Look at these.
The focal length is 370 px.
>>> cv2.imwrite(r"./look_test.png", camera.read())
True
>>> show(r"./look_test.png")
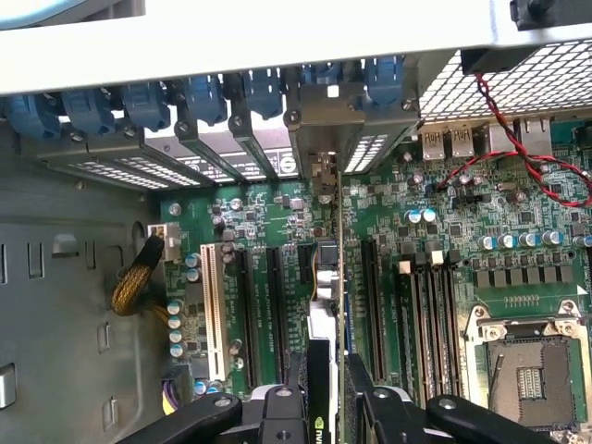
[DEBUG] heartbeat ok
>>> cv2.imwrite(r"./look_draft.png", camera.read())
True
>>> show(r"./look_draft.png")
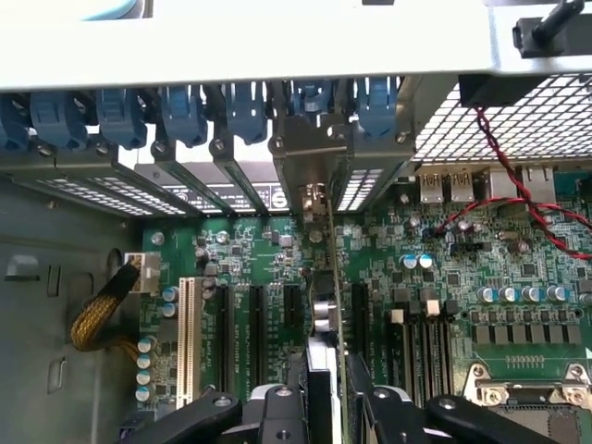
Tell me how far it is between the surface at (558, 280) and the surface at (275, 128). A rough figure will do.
I'd say 20cm.
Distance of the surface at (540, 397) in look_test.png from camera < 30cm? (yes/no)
yes
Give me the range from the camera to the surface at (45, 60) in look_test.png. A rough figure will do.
The camera is 9cm from the surface at (45, 60) in look_test.png.
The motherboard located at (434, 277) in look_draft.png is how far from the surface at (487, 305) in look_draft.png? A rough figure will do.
~4cm
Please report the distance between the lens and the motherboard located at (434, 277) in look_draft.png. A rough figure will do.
I'd estimate 22cm.
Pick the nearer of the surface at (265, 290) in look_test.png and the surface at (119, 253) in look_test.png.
Going with the surface at (119, 253) in look_test.png.
